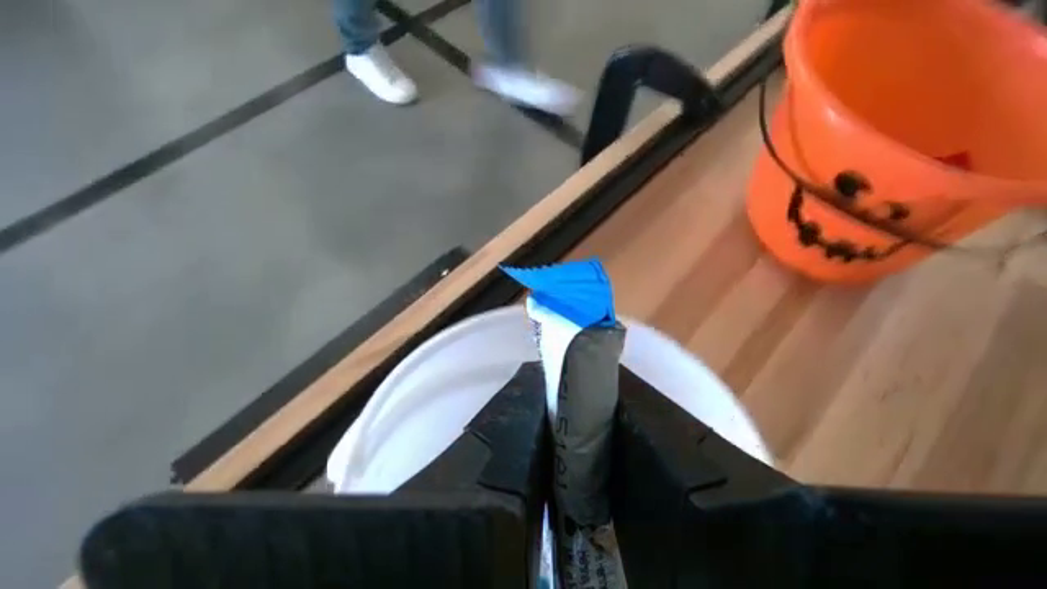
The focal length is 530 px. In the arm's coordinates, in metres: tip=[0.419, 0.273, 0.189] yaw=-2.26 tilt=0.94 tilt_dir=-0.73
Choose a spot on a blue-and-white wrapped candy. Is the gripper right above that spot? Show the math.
Blue-and-white wrapped candy: at (568, 303)
Spot straight below the gripper: (575, 391)
Error right in the image ≈ -0.005 m
Error up in the image ≈ 0.003 m
Image right, in the arm's axes = (cos(yaw), sin(yaw)) = (cos(-2.26), sin(-2.26)) = (-0.636, -0.772)
Image up, in the arm's axes = (-sin(yaw), cos(yaw)) = (0.772, -0.636)
Move = error right * image right + error up * image up = -0.005 * (-0.636, -0.772) + 0.003 * (0.772, -0.636) = (0.005, 0.002) m
Goal = tip + move = (0.419, 0.273) + (0.005, 0.002) = (0.424, 0.275) m
Distance to move = sqrt(0.005^2 + 0.002^2) = 0.005 m
Lined up (within 0.02 m)? 0.005 < 0.02, so yes
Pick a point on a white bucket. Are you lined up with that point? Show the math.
White bucket: at (409, 409)
Spot straight below the gripper: (575, 391)
Error right in the image ≈ -0.051 m
Error up in the image ≈ 0.034 m (measured in the arm's xy plane; from this camera angle, the point appears below the landing spot)
Image right, in the arm's axes = (cos(yaw), sin(yaw)) = (cos(-2.26), sin(-2.26)) = (-0.636, -0.772)
Image up, in the arm's axes = (-sin(yaw), cos(yaw)) = (0.772, -0.636)
Move = error right * image right + error up * image up = -0.051 * (-0.636, -0.772) + 0.034 * (0.772, -0.636) = (0.059, 0.018) m
Goal = tip + move = (0.419, 0.273) + (0.059, 0.018) = (0.478, 0.291) m
Distance to move = sqrt(0.059^2 + 0.018^2) = 0.062 m
Lined up (within 0.02 m)? 0.062 >= 0.02, so no
